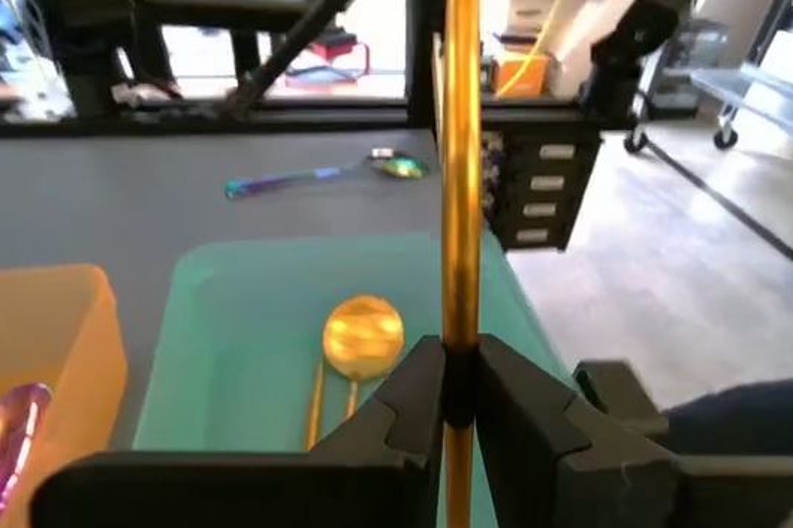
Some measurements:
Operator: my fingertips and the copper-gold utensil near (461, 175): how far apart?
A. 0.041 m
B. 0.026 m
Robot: A. 0.041 m
